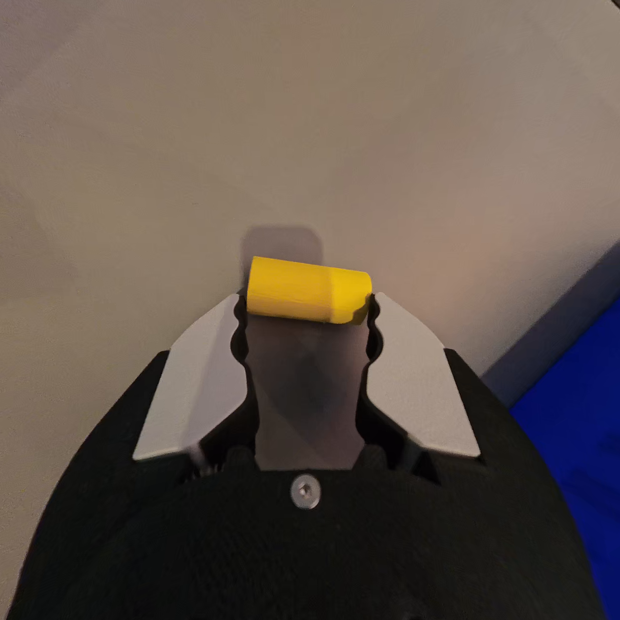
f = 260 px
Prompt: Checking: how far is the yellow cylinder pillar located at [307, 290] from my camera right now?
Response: 126 mm

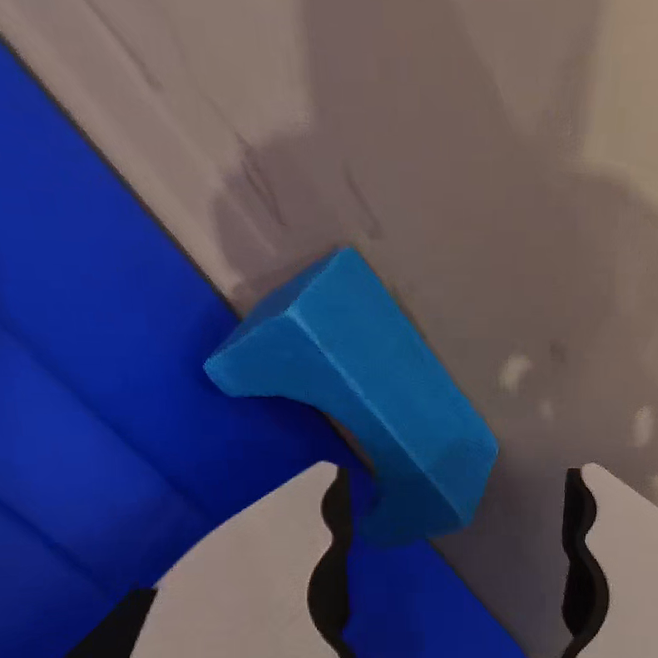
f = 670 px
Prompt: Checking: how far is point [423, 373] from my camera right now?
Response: 150 mm

